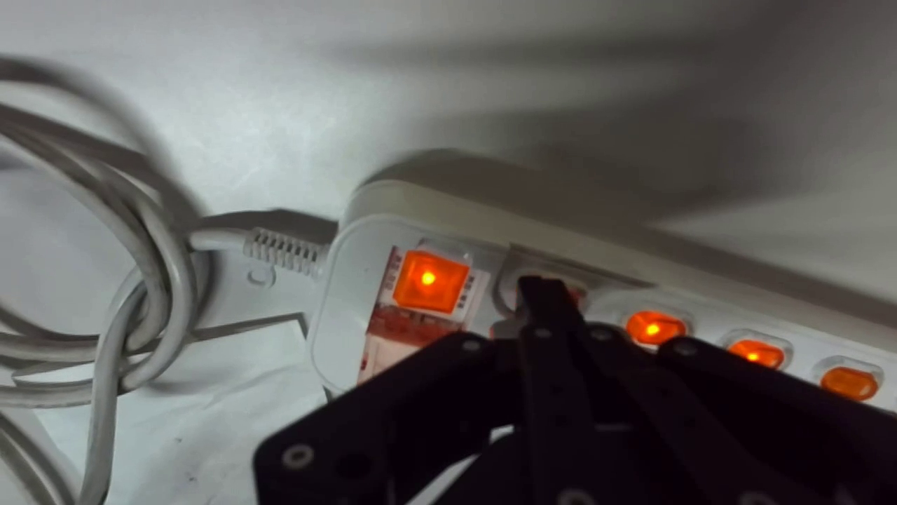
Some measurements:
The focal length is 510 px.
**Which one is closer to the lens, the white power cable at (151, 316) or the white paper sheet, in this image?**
The white power cable is closer.

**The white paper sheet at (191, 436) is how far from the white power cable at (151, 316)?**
About 6.7 cm apart.

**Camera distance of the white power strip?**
I'd estimate 15.9 cm.

